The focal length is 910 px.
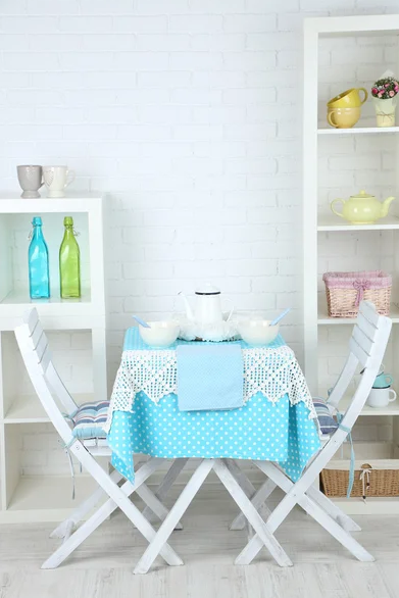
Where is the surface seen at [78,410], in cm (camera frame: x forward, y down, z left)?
(368, 45, 49)

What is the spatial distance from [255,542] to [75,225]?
1624 millimetres

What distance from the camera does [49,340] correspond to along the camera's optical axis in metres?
4.23

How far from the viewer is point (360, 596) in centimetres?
319

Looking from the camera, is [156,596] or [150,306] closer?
[156,596]

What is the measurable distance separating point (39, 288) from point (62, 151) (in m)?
0.63

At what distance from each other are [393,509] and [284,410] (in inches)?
38.9

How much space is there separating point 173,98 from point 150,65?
0.17m

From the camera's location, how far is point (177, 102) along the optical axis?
4034 millimetres

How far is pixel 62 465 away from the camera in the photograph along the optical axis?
14.2 feet

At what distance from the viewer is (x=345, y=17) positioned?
12.0ft

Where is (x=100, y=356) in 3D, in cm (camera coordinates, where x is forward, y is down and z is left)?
(382, 24, 42)

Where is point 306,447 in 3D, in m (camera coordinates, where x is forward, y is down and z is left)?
(3.30, 0.54, -0.39)

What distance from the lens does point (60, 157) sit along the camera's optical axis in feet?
13.3

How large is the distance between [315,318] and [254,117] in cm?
95

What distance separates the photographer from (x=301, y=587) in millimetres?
3267

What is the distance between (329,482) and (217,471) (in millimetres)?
780

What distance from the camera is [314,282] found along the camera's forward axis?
381cm

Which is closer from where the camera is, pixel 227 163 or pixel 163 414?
pixel 163 414

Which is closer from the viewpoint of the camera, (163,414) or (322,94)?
(163,414)

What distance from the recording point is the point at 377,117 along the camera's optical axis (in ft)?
12.7
